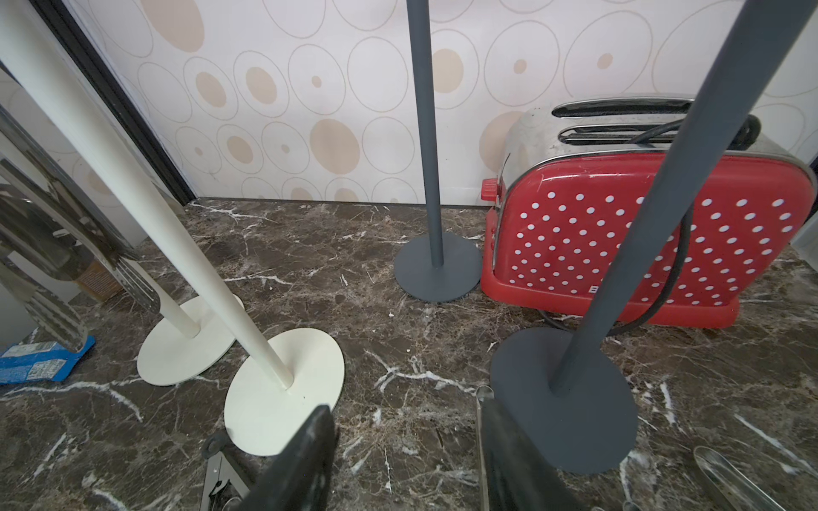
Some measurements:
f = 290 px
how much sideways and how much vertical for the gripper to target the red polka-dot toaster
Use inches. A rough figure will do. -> The gripper is lined up with the red polka-dot toaster once it moves 6 inches right and 1 inch up.
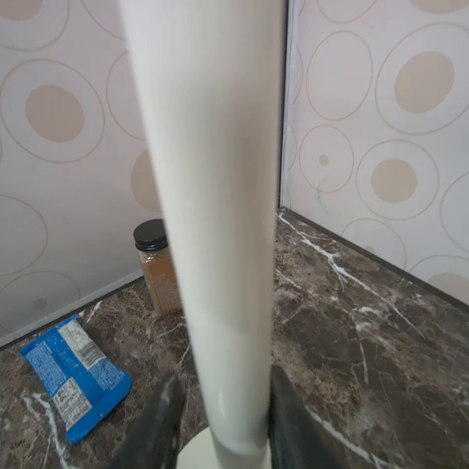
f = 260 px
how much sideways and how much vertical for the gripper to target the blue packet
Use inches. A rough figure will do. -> The gripper is lined up with the blue packet once it moves 5 inches left and 6 inches down.
